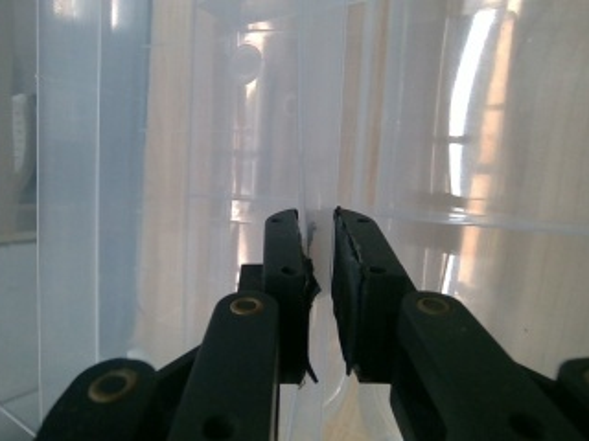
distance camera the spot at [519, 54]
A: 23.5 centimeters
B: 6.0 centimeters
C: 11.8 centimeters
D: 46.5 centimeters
A
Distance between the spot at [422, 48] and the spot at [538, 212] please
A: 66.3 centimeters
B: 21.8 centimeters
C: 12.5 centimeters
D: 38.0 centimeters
C
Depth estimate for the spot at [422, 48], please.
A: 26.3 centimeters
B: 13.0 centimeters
A
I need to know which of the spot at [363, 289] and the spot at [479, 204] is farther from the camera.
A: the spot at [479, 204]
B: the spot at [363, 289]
A
